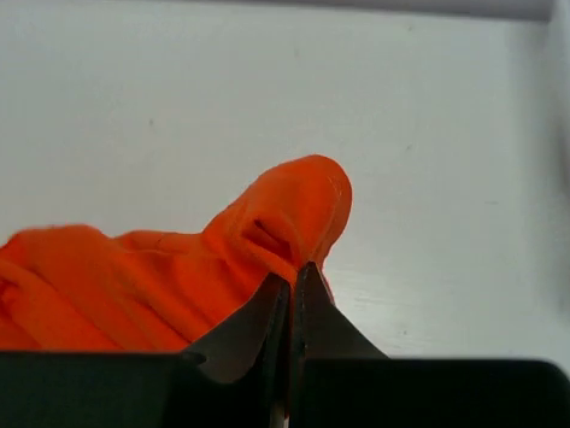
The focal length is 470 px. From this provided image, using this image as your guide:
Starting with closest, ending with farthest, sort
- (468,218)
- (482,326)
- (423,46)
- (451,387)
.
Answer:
(451,387), (482,326), (468,218), (423,46)

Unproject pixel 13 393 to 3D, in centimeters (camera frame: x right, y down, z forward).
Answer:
(-1.9, 1.2, 3.3)

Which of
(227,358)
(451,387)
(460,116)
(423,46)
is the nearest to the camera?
(451,387)

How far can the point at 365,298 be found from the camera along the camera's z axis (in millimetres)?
414

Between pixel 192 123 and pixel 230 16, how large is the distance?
0.146 metres

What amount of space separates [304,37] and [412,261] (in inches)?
10.89

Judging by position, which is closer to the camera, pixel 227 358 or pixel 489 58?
pixel 227 358

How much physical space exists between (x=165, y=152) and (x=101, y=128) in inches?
2.93

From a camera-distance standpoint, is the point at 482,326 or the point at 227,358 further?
the point at 482,326

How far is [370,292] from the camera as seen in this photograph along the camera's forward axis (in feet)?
1.362

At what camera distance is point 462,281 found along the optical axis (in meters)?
0.414

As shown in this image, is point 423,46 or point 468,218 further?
point 423,46

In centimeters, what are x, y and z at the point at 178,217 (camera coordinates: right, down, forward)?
(-9.9, 0.4, 45.2)

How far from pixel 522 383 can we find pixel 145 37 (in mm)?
572

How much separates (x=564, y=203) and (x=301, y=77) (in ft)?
0.964

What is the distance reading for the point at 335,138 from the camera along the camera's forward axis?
0.477 meters

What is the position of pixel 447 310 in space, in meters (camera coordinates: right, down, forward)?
(0.143, 0.085, 0.405)

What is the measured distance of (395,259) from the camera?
425mm

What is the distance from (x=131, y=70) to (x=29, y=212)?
182 millimetres

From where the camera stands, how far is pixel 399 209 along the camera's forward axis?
0.444m

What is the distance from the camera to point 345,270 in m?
0.424

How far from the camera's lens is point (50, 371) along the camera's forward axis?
3.4 cm

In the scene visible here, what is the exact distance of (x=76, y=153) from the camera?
0.485m
